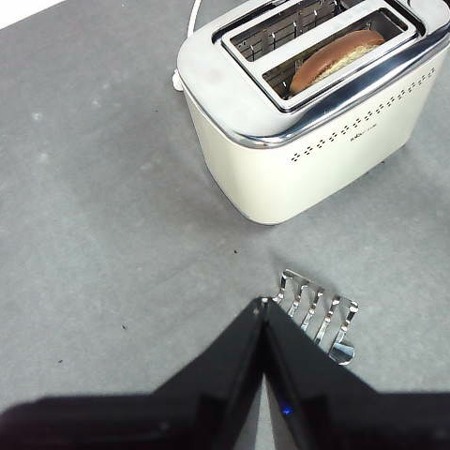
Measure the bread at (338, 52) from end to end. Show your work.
Physical size ≈ 9.3 cm
Opposite edges: (291, 81), (375, 31)
Apparent size = √((375 - 291)² + (81 - 31)²) = 98 px
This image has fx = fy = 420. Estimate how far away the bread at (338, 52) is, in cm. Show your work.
Distance = focal length × physical size / apparent size = 420 × 9.3 / 98 = 39.9 cm
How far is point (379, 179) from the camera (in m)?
0.532
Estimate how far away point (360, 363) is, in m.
0.444
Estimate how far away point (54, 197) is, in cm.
54.2
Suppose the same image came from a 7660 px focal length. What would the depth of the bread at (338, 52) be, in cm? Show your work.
Distance = focal length × physical size / apparent size = 7660 × 9.3 / 98 = 726.9 cm
